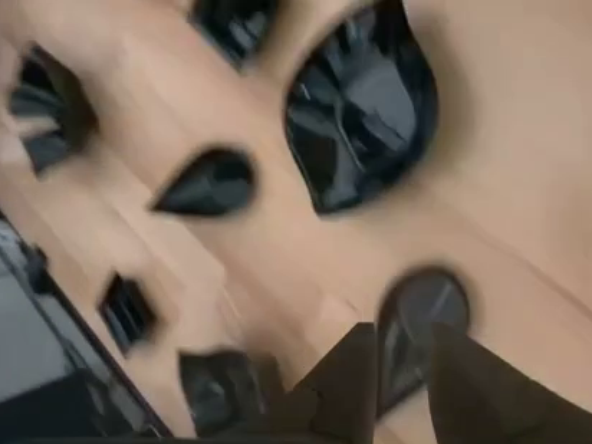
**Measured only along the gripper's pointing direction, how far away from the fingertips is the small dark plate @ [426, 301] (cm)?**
12.5

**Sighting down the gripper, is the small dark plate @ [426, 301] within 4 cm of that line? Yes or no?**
No

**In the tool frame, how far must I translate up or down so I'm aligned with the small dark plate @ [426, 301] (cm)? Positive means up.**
-4.9

